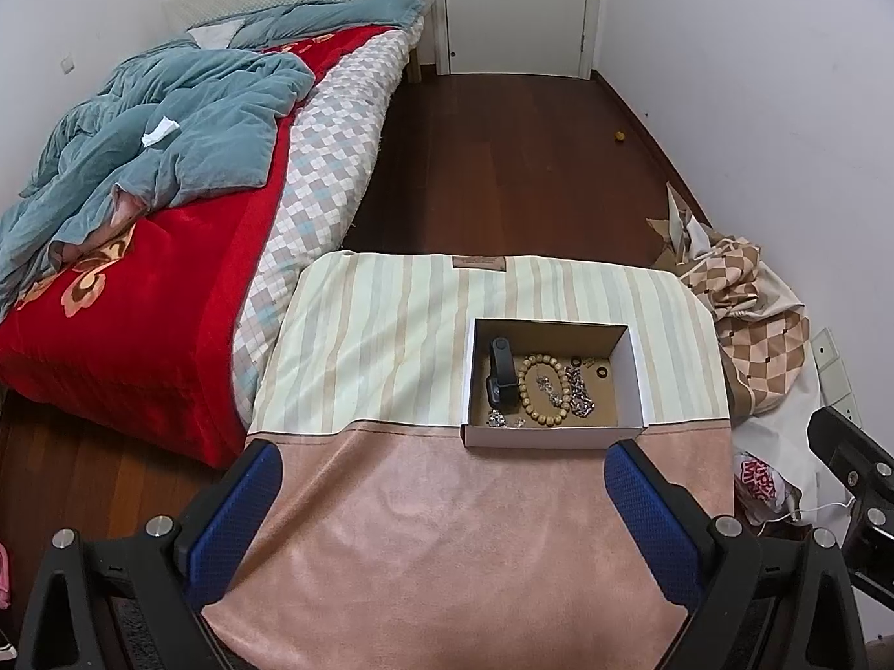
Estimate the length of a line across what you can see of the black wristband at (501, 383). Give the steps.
True size ≈ 8.6 cm
Endpoints: (497, 337), (505, 413)
Size in the image = √((505 − 497)² + (413 − 337)²) = 76 px
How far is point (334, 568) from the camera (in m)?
0.340
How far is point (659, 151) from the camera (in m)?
1.399
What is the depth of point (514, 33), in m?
1.783
